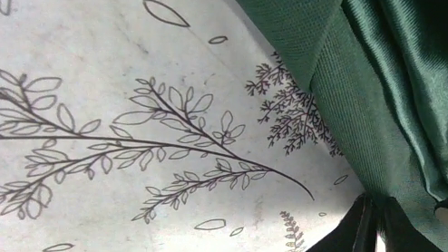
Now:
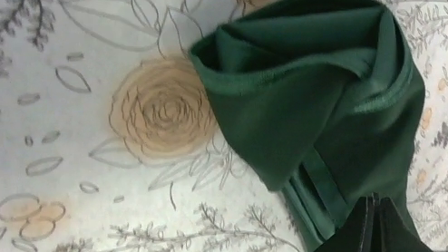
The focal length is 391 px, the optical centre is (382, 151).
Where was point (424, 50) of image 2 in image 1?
out of view
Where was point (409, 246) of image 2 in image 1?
on the gripper
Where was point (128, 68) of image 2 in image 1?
out of view
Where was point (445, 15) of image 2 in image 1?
out of view
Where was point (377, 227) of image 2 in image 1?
on the gripper
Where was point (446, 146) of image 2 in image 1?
out of view
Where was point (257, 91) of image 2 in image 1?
out of view
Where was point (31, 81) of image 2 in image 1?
out of view
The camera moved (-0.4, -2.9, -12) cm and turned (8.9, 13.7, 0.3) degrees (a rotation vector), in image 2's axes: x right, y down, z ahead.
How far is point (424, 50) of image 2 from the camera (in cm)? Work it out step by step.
Same point in image 1: out of view, so can't triangulate
Estimated depth ~ 24.4 cm
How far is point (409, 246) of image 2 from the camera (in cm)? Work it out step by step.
Same point in image 1: it moves with the camera, so can't triangulate
Estimated depth ~ 9.2 cm
